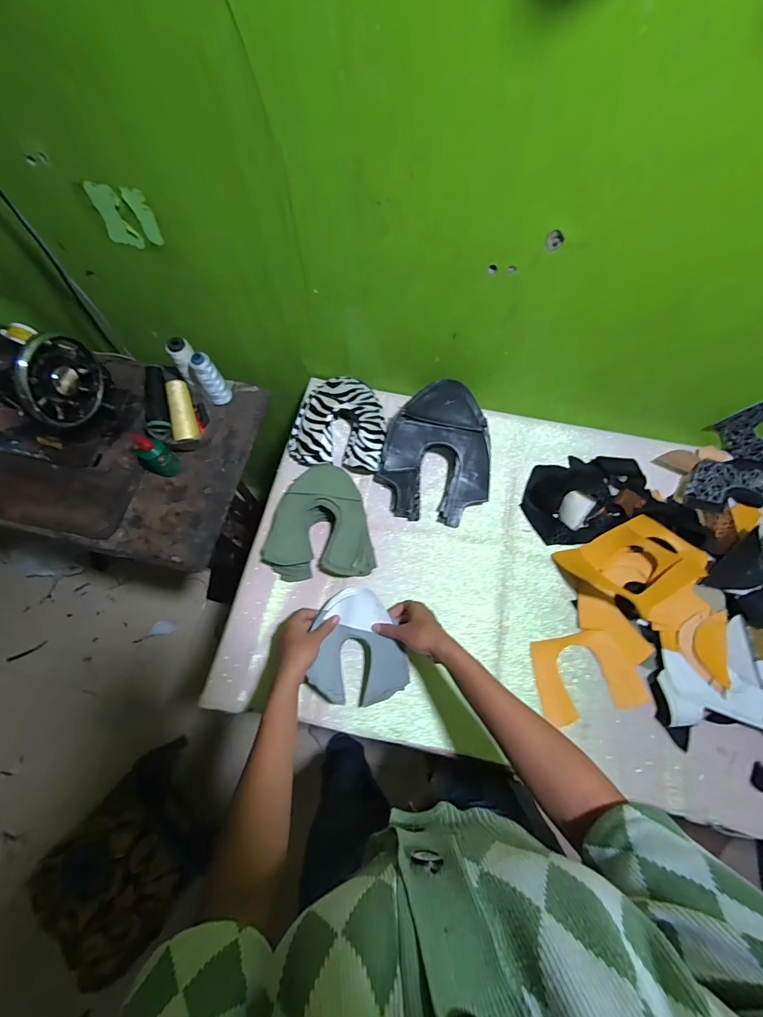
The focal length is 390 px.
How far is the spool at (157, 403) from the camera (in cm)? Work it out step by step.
Edge pixels: (153, 365), (162, 442)
True size ≈ 13.7 cm
Size in the image = √((162 − 153)² + (442 − 365)²) = 78 px
Depth = focal length × true size / size in the image = 390 × 13.7 / 78 = 68.5 cm
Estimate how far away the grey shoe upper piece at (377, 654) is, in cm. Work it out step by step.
Edge pixels: (360, 587), (360, 706)
True size ≈ 17.6 cm
Size in the image = 706 − 587 = 119 px
Depth = focal length × true size / size in the image = 390 × 17.6 / 119 = 57.7 cm
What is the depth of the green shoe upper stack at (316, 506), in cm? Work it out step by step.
Edge pixels: (330, 464), (330, 576)
True size ≈ 18.8 cm
Size in the image = 576 − 464 = 112 px
Depth = focal length × true size / size in the image = 390 × 18.8 / 112 = 65.5 cm
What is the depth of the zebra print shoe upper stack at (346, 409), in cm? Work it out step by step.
Edge pixels: (290, 430), (386, 430)
True size ≈ 17.5 cm
Size in the image = 386 − 290 = 96 px
Depth = focal length × true size / size in the image = 390 × 17.5 / 96 = 71.1 cm
